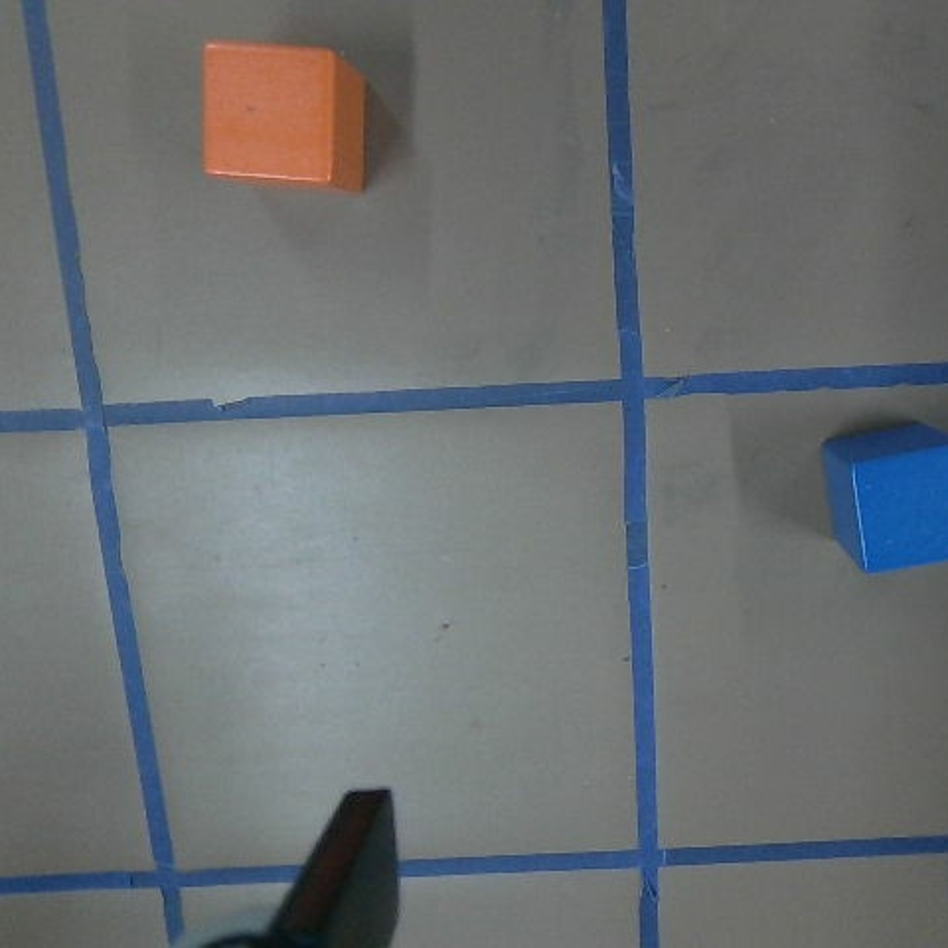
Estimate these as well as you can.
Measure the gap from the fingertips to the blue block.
9.7 inches

